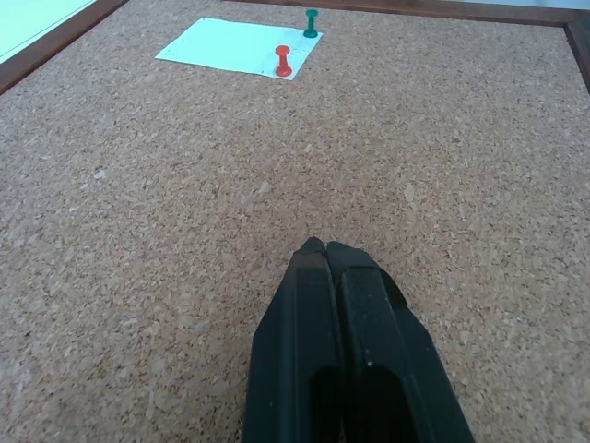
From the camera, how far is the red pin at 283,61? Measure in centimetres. 16.9
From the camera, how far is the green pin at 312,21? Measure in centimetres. 19.0
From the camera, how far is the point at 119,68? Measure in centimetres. 18.1
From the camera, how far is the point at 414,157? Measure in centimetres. 13.4
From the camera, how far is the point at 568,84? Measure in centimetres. 16.1
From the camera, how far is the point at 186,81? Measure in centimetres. 17.1
